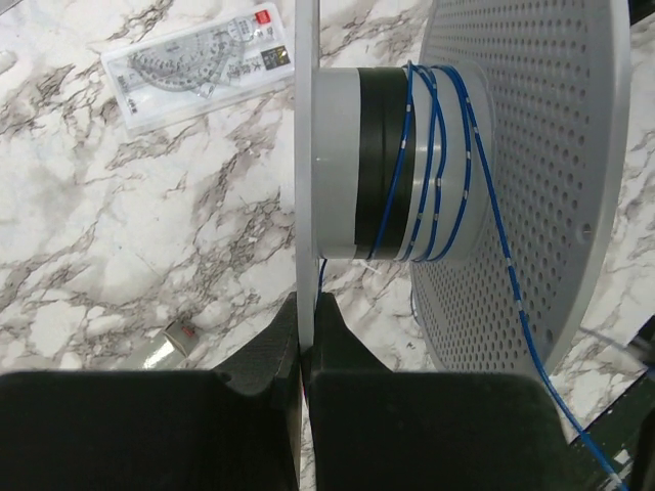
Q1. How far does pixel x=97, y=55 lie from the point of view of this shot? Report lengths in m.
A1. Its depth is about 0.377 metres.

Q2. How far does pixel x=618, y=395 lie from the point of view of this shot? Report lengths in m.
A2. Its depth is about 0.454 metres.

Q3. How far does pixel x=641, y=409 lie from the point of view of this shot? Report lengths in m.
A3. Its depth is about 0.458 metres.

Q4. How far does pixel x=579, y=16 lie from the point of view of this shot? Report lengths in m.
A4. Its depth is about 0.089 metres.

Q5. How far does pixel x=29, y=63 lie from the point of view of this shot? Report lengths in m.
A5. Its depth is about 0.370 metres.

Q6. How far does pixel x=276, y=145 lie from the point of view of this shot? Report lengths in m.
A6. Its depth is about 0.400 metres.

